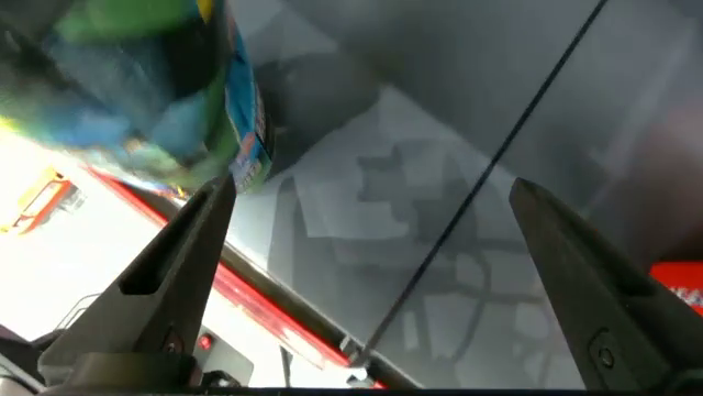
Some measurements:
Input: How far does the camera sit from point (667, 204)?
A. 44.4 centimetres
B. 22.1 centimetres
Output: B.
Input: How far off is point (483, 32) from whoever took this picture?
A. 23.0 centimetres
B. 47.0 centimetres
Output: A.
Input: Camera-to-point (435, 25) range?
A. 22.6 centimetres
B. 12.3 centimetres
C. 6.7 centimetres
Output: A.
Input: what is distance of point (498, 167) to the camera
A. 21.2 centimetres
B. 39.3 centimetres
C. 11.5 centimetres
D. 6.2 centimetres
Output: A.
Input: Give me the direct distance from point (483, 32) to point (667, 204).
A. 7.6 centimetres
B. 15.8 centimetres
Output: B.
Input: Tell me the distance from the camera to point (467, 50).
A. 5.0 centimetres
B. 48.0 centimetres
C. 22.5 centimetres
D. 10.6 centimetres
Output: C.
